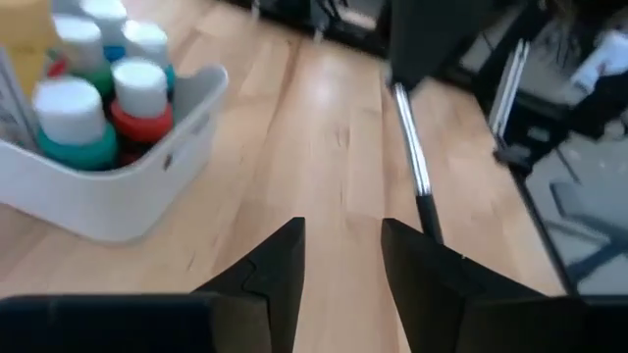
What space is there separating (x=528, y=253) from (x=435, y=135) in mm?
186

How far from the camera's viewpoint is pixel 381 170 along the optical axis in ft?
1.17

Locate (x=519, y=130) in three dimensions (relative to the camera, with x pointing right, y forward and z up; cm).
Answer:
(39.7, 61.7, 9.5)

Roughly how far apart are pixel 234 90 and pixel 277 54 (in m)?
0.12

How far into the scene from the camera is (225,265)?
22.9 cm

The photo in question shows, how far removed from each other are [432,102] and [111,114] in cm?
45.5

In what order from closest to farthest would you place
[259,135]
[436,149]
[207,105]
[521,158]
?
[207,105] < [259,135] < [436,149] < [521,158]

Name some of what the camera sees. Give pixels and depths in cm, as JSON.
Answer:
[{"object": "white box", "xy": [118, 206], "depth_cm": 17.8}]

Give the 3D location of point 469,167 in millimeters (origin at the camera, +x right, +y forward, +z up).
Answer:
(202, 419, 16)

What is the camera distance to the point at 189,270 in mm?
218

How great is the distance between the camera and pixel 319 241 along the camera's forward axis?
0.880 ft

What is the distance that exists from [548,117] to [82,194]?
717 millimetres

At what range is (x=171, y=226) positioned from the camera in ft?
0.77

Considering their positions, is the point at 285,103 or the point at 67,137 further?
the point at 285,103

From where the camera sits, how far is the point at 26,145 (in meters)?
0.17

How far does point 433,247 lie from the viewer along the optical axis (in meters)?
0.08

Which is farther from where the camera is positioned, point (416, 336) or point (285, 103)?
point (285, 103)

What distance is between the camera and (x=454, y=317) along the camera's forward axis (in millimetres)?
61
